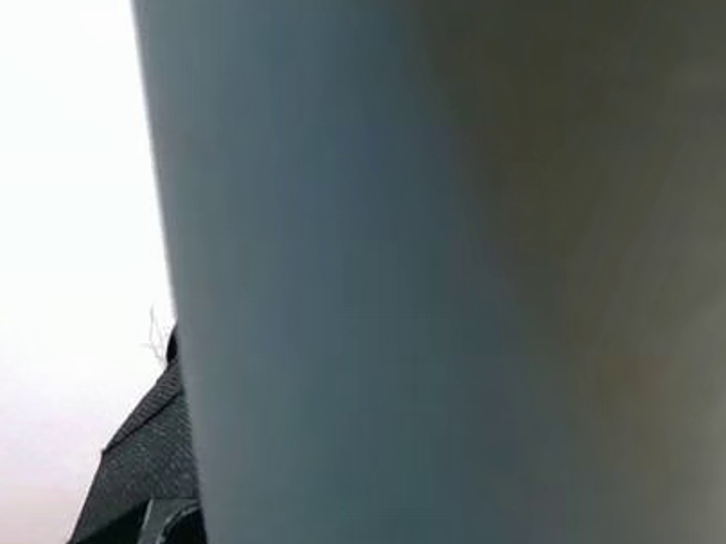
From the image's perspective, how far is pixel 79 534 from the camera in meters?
0.07

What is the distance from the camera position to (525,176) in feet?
0.14

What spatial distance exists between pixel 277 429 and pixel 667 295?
3.0cm

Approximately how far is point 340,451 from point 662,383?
0.02 meters

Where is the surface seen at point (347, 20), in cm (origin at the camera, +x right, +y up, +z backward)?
(-0.1, 1.5, -4.2)

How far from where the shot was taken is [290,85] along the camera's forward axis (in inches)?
1.76

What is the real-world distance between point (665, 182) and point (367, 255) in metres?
0.02

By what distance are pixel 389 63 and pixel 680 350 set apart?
29mm

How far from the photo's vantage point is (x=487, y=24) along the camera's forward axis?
41 mm

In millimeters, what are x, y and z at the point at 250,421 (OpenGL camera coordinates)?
(-9, -12, -58)

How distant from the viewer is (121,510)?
0.221 feet

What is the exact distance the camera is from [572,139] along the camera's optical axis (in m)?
0.04

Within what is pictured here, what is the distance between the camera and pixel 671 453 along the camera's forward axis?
0.06m

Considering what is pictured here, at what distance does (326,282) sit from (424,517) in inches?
0.80

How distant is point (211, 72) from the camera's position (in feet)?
0.15

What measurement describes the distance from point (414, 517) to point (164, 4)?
41mm

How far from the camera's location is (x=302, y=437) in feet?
0.18

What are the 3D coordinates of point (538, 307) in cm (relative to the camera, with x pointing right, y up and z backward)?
(1.1, -0.2, -4.8)
